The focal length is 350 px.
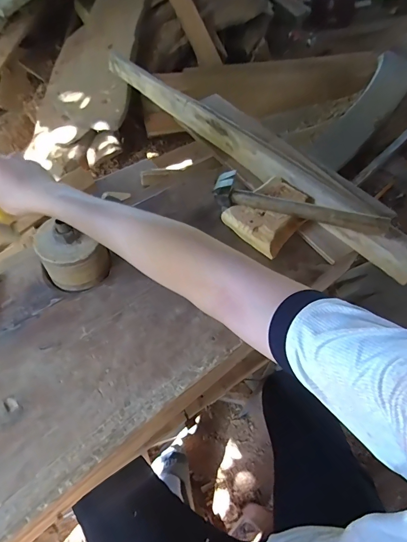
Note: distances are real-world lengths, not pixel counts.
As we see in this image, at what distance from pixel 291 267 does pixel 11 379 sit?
0.47 metres

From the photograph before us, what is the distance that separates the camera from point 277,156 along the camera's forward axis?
26.79 inches

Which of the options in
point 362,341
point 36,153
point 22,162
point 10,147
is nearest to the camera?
point 362,341

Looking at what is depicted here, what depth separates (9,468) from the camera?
40.8cm

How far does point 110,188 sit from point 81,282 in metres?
0.38

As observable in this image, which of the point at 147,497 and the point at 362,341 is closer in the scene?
the point at 362,341

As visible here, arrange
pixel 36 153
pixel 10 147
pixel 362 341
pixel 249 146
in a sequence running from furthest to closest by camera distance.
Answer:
pixel 10 147
pixel 36 153
pixel 249 146
pixel 362 341

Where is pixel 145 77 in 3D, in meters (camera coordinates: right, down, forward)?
(-0.138, -0.450, 0.840)

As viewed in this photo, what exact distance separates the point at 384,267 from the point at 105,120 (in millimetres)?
1446

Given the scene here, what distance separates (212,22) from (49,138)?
4.721ft

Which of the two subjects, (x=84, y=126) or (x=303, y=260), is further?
(x=84, y=126)

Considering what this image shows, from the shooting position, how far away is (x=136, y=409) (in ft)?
1.50

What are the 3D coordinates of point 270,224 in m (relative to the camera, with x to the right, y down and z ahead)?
(0.110, -0.076, 0.590)

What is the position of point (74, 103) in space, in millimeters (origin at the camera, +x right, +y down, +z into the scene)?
(-599, -771, 1636)

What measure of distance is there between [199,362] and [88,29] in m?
2.12

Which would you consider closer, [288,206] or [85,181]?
[288,206]

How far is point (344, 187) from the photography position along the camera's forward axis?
2.268 feet

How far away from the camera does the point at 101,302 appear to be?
21.53 inches

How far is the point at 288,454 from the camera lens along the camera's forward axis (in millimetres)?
690

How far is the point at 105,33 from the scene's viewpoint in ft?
6.29

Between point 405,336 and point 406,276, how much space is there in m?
0.32

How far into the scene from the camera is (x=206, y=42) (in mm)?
2214

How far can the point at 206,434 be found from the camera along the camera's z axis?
111.1 cm
